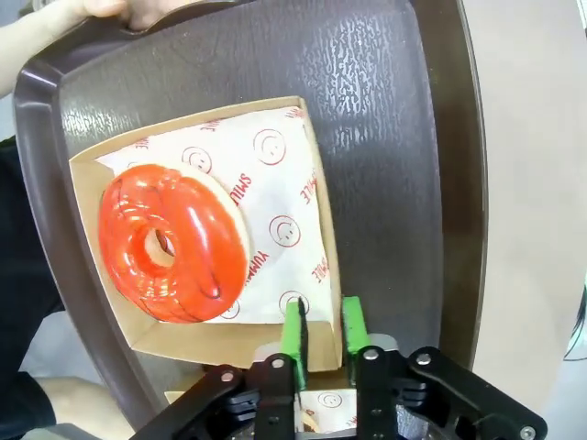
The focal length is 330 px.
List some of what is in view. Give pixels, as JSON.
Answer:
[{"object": "box wall", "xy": [332, 274]}]

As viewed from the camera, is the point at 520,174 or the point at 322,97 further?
the point at 520,174

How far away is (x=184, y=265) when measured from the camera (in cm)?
14.6

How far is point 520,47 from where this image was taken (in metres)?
0.30

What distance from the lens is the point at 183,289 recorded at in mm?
150

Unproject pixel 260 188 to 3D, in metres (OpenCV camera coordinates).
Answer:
(-0.015, -0.017, 0.151)

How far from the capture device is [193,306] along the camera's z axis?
152mm

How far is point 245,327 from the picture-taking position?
0.19m

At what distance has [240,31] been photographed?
161mm

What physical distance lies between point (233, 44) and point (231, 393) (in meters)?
0.17

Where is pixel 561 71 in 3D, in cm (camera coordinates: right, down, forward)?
(35.7, -20.4, 30.0)

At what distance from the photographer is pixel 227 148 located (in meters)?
0.15

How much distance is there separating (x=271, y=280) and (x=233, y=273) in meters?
0.03

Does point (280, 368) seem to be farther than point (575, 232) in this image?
No

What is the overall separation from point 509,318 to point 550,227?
6.03 inches

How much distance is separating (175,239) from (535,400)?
0.73 meters

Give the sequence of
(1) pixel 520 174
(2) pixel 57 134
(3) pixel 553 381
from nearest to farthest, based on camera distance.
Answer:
(2) pixel 57 134 < (1) pixel 520 174 < (3) pixel 553 381

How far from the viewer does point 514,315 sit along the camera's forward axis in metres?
0.42
